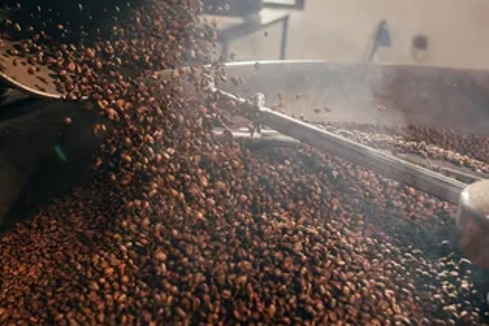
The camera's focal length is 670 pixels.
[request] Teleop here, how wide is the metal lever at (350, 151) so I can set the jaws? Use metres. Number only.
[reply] 0.024
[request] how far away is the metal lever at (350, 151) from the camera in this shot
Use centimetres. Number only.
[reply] 83.8
